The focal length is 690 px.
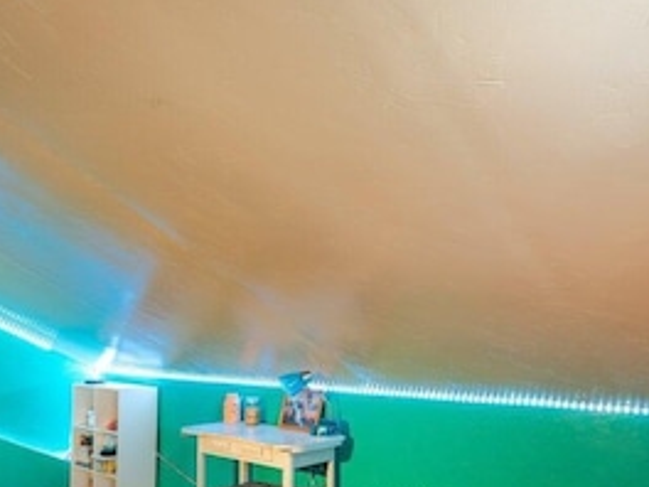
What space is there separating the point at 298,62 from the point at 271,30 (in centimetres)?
9

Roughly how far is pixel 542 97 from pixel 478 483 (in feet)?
6.88

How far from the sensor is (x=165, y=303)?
321 cm

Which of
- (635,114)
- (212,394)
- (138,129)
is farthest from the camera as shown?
(212,394)

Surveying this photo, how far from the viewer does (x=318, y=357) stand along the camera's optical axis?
3.31 meters

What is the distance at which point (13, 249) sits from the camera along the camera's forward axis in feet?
10.4

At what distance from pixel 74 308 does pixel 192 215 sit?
174 centimetres

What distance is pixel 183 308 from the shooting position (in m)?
3.20

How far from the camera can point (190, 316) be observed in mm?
3259

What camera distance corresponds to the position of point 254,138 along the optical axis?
1795 mm

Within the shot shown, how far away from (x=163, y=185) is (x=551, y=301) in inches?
48.1

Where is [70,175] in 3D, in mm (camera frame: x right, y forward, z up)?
(-826, 2312, 205)

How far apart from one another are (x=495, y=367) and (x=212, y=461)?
2.10 meters

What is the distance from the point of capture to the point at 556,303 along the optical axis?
204 cm

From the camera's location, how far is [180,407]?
4.31 meters

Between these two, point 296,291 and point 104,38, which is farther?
point 296,291

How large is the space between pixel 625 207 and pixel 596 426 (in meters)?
1.38

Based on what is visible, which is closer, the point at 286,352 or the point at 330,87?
the point at 330,87

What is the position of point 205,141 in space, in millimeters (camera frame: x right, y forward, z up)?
(-312, 1874, 255)

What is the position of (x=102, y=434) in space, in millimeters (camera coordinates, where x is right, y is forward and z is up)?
(-1413, 4286, -1222)

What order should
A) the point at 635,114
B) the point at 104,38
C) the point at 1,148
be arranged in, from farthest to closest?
the point at 1,148 > the point at 104,38 > the point at 635,114

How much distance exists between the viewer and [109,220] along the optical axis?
8.30ft

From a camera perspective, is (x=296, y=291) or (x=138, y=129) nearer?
(x=138, y=129)
